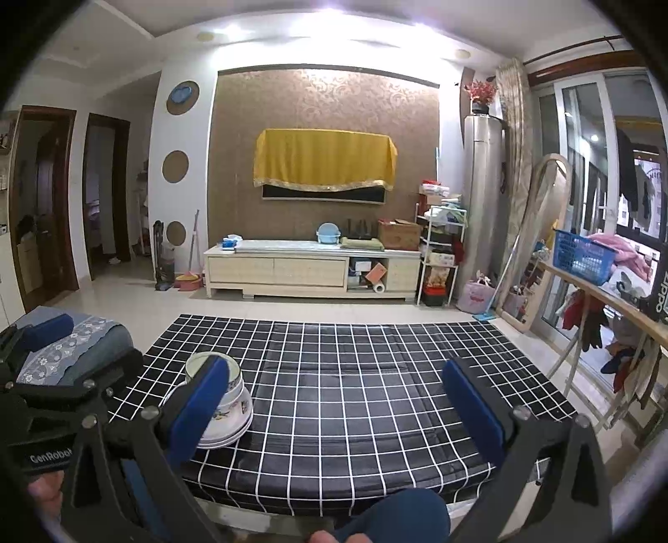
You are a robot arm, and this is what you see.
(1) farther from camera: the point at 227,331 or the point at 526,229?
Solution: The point at 526,229.
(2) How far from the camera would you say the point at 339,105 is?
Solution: 1.84 meters.
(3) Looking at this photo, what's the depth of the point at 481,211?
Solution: 1.84 meters.
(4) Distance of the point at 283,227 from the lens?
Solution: 2.16 meters.
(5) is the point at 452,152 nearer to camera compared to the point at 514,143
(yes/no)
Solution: No.
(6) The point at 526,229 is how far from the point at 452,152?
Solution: 1.00 meters.
